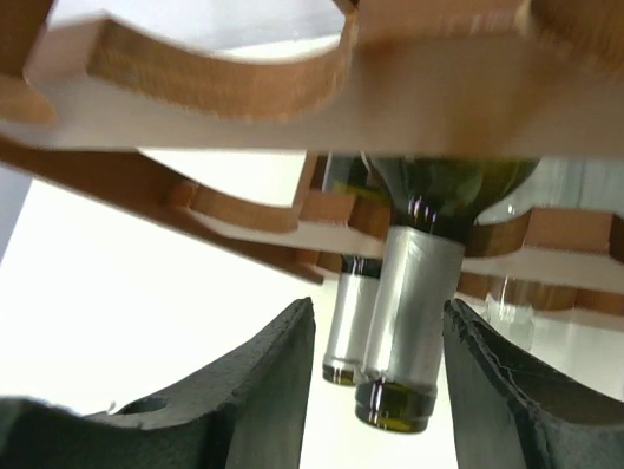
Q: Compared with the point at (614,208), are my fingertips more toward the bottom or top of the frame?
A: bottom
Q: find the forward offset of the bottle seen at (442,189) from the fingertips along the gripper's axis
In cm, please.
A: 3.9cm
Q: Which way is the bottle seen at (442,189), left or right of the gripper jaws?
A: right
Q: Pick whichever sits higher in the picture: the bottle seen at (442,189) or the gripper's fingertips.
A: the bottle seen at (442,189)
